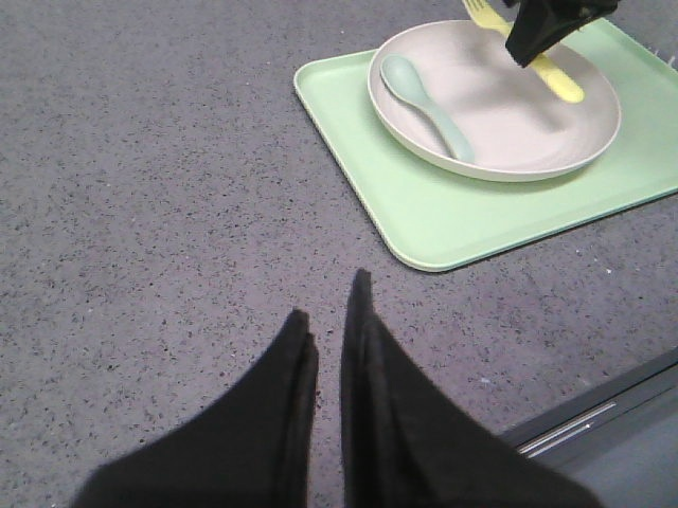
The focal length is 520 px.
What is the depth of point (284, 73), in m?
0.524
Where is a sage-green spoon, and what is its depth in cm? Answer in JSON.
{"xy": [400, 78], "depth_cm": 49.3}
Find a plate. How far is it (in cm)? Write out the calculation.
Location: (525, 134)
Opposite edges: (369, 74), (615, 135)
Span in pixels = sqrt((615 - 369)^2 + (135 - 74)^2) = 253 px
Real span: about 21.7 cm
Depth = focal length * real span / span in pixels = 520 * 21.7 / 253 = 44.6 cm
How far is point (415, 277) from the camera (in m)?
0.372
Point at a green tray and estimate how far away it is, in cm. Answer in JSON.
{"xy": [441, 221], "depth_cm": 40.4}
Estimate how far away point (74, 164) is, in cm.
43.0
